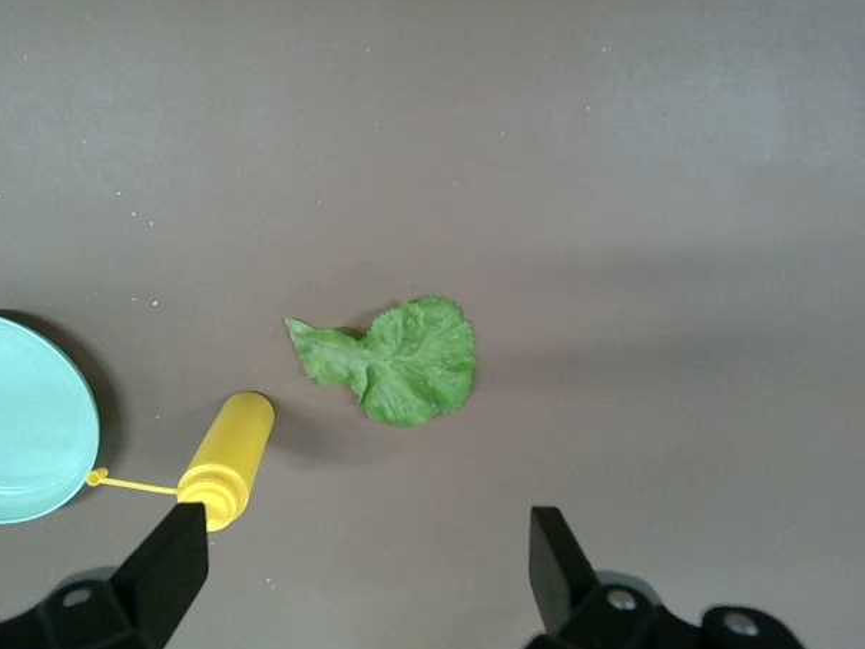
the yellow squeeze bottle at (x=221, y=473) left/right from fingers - Left 11.7 centimeters.
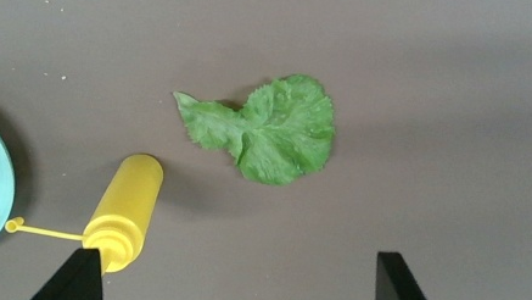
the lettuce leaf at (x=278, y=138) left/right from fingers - Right 1.8 centimeters.
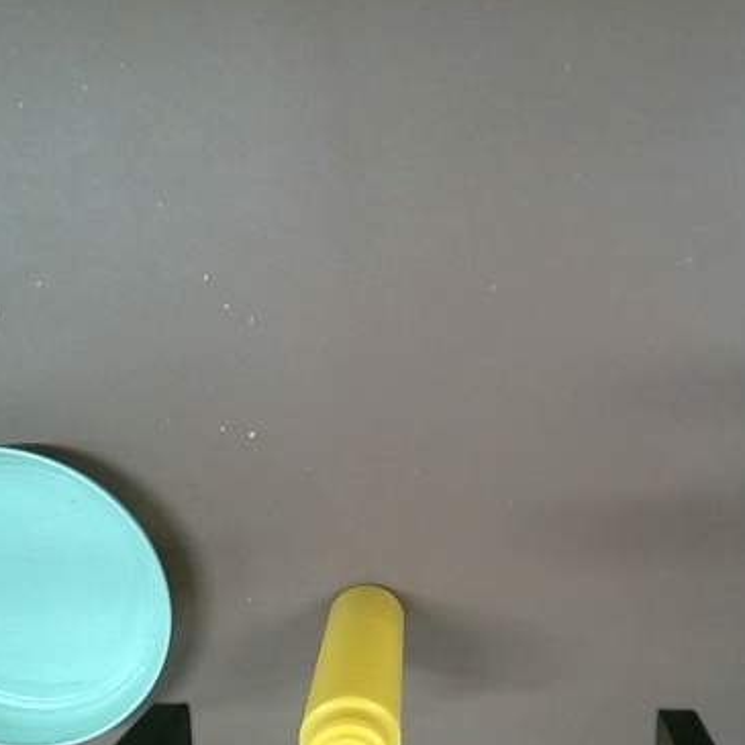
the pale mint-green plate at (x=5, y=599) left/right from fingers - Left 29.0 centimeters.
